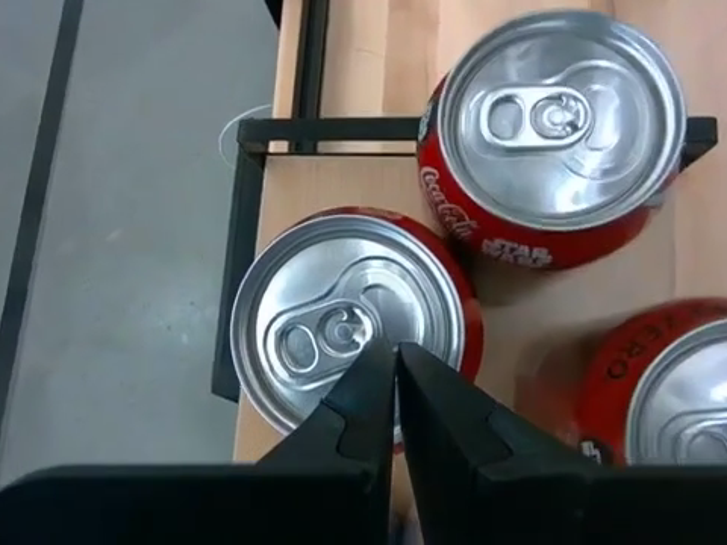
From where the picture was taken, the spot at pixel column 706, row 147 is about 0.20 meters away.
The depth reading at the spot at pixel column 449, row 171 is 0.11 meters.
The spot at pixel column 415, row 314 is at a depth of 0.12 meters.
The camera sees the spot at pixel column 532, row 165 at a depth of 0.11 meters.
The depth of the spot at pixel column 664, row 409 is 0.10 meters.
